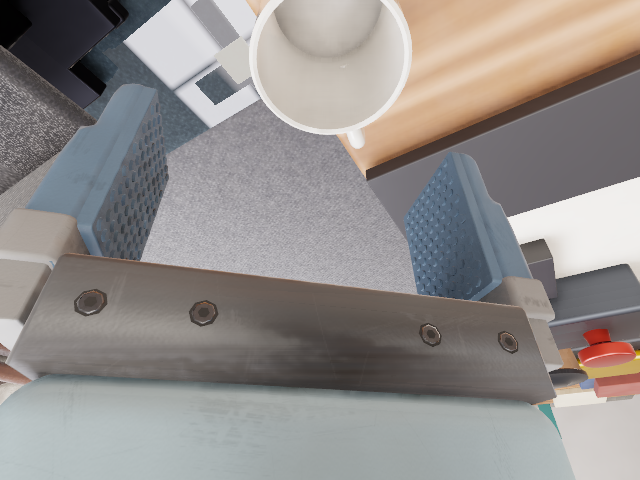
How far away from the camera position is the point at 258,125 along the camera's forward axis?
1.24m

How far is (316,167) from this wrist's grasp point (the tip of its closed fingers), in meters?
1.29

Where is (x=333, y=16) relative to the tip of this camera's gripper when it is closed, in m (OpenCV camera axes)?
(0.016, -0.136, 0.131)

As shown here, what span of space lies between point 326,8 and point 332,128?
96mm

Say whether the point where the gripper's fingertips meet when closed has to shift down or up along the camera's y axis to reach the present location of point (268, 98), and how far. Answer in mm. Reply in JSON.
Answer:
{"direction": "up", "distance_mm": 58}

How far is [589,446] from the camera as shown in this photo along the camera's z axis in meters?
2.26

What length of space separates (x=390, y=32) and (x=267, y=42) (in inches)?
3.13

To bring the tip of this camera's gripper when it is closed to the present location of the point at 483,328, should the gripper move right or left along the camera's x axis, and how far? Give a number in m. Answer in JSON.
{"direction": "right", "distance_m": 0.040}

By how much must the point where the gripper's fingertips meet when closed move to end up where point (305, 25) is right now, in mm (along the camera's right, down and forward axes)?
(-5, -132, 135)

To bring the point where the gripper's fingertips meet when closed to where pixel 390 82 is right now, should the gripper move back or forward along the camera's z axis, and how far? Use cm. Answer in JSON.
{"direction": "forward", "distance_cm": 9.0}

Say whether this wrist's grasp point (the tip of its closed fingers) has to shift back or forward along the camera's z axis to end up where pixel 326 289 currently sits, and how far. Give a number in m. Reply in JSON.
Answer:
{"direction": "back", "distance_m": 0.058}

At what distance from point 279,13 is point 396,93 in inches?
4.60

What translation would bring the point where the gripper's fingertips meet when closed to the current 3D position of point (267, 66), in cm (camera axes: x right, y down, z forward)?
(-2.7, -8.2, 9.5)

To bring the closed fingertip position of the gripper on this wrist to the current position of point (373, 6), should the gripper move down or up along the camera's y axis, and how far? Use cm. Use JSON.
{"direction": "up", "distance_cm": 14.0}

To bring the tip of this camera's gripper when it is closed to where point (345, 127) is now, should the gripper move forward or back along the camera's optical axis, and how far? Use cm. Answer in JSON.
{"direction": "forward", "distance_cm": 10.3}

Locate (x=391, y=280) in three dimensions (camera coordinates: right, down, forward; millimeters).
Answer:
(426, 242, 2117)

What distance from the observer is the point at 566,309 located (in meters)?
0.54

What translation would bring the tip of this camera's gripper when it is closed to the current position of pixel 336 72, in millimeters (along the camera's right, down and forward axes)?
(18, -100, 141)

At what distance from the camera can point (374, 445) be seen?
0.181 ft

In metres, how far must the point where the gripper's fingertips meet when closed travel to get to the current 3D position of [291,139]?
1.21
